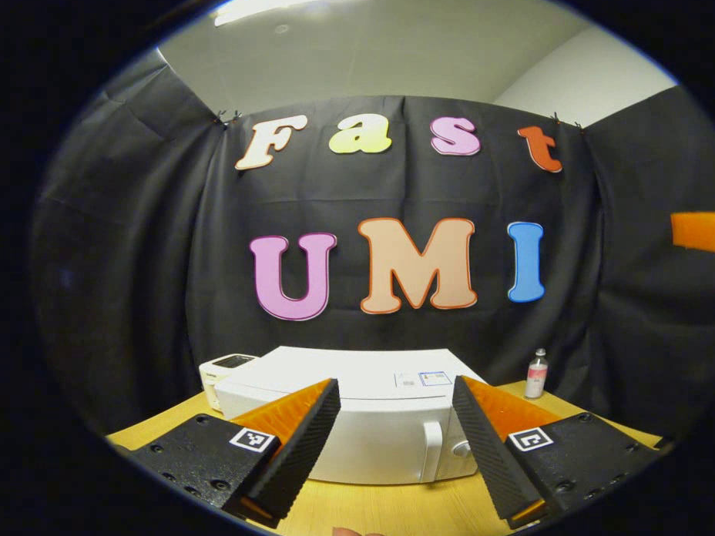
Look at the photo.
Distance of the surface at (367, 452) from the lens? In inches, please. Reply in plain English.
The camera is separated from the surface at (367, 452) by 9.7 inches.
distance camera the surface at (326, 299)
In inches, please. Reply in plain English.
The distance from the camera to the surface at (326, 299) is 28.3 inches.
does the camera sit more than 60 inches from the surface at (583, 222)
no
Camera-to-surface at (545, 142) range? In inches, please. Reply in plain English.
As far as I can tell, the surface at (545, 142) is 26.8 inches from the camera.
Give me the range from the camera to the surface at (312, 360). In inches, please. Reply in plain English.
From the lens, the surface at (312, 360) is about 17.6 inches away.
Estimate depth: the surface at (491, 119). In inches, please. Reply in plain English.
The z-distance from the camera to the surface at (491, 119) is 28.8 inches.
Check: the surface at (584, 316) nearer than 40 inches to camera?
yes
